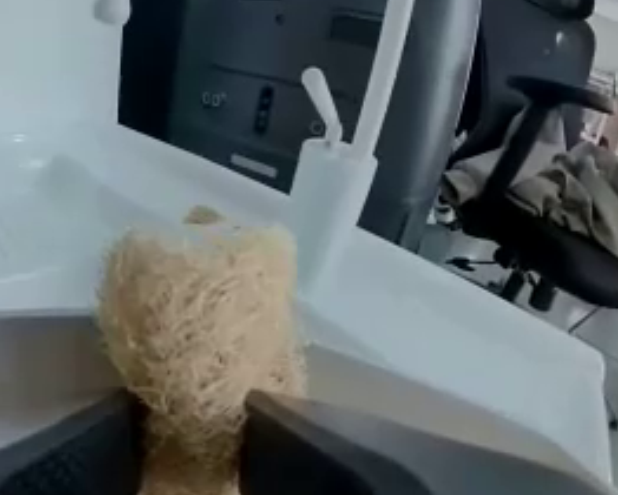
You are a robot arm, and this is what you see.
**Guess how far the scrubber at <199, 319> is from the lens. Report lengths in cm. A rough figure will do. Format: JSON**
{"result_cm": 9}

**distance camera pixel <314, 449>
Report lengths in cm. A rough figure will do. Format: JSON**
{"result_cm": 7}

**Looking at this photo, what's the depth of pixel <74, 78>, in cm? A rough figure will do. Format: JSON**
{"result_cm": 43}

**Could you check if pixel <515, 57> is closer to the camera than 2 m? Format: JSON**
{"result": true}

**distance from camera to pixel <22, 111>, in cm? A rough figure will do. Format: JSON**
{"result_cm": 38}

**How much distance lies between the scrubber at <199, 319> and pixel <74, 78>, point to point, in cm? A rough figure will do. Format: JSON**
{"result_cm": 55}

